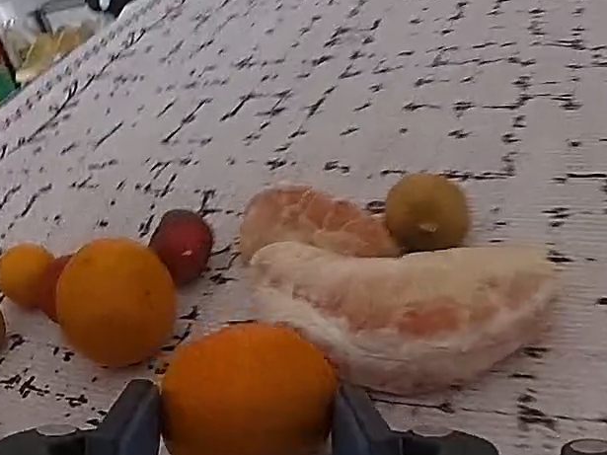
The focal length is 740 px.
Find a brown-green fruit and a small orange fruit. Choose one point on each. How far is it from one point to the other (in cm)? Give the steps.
Brown-green fruit: pixel (428, 213), depth ≈ 21.7 cm
Small orange fruit: pixel (116, 288), depth ≈ 21.3 cm
Gap in the image plane ≈ 9.5 cm
Depth gap = 21.7 - 21.3 = 0.4 cm
Total distance = √(gap in the image plane² + depth gap²) = √(9.5² + 0.4²) = 9.5 cm
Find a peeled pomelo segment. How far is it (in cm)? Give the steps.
Location: (407, 325)
Edge pixels: (263, 316), (543, 320)
Apparent span = √((543 - 263)² + (320 - 316)²) = 280 px
Physical span ≈ 7.5 cm
Depth = focal length × physical span / apparent span = 740 × 7.5 / 280 = 19.8 cm
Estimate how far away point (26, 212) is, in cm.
31.9
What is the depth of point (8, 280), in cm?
26.0
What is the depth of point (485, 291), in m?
0.181
